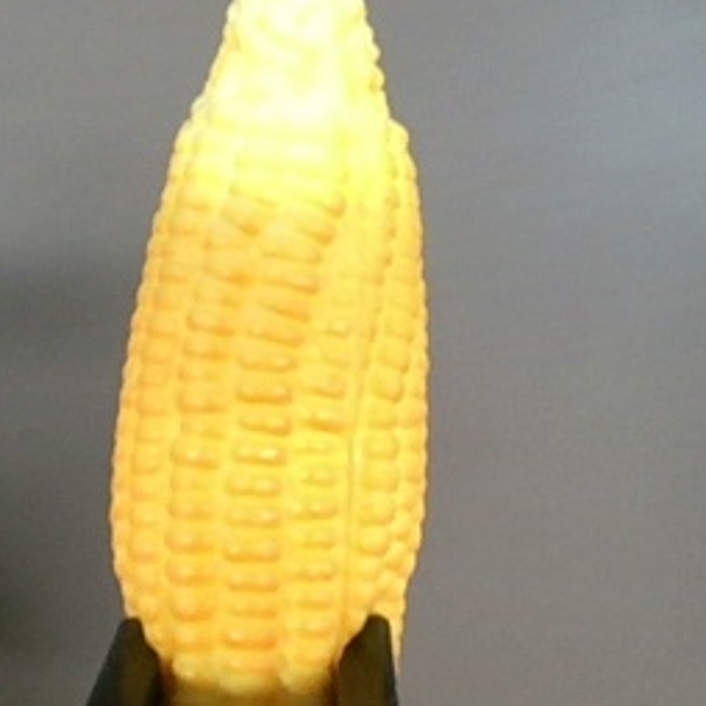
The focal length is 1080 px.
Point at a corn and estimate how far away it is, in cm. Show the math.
Position in the image: (268, 510)
Opposite edges: (117, 425), (422, 433)
Size in pixels = √((422 - 117)² + (433 - 425)²) = 305 px
Physical size ≈ 4.2 cm
Depth = focal length × physical size / size in pixels = 1080 × 4.2 / 305 = 14.9 cm
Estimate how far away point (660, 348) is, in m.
0.386
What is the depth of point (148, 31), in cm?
38.8
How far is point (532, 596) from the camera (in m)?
0.397
